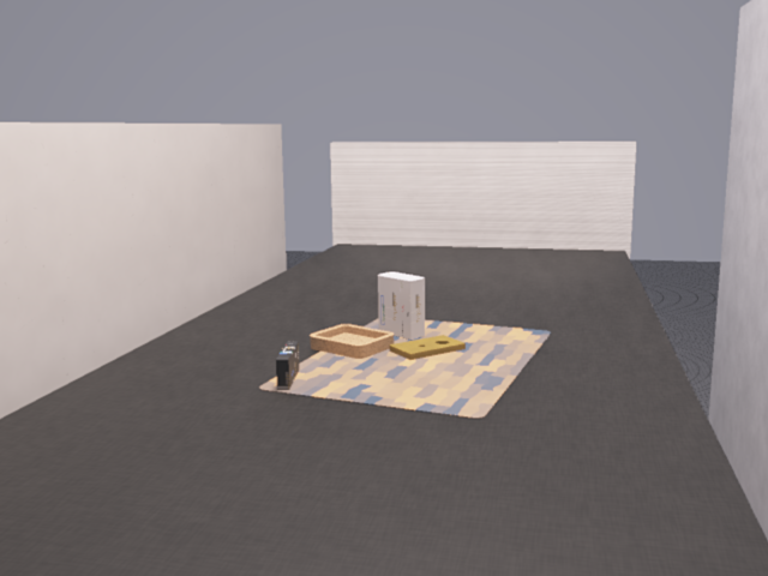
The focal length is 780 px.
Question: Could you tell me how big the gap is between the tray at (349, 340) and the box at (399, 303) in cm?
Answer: 3.3 centimeters

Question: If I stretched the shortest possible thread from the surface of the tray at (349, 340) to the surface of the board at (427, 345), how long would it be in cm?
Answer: 0.6 centimeters

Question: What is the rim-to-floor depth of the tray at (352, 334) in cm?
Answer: 1.0 centimeters

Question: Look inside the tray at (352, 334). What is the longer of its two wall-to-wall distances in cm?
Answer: 7.5 centimeters

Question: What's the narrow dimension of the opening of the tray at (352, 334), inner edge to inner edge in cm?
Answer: 6.1 centimeters

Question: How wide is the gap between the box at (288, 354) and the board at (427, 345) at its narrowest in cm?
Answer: 12.8 centimeters

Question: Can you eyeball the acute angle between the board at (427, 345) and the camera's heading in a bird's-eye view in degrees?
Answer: 58°

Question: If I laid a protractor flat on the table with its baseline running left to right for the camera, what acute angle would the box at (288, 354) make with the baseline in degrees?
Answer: 87°

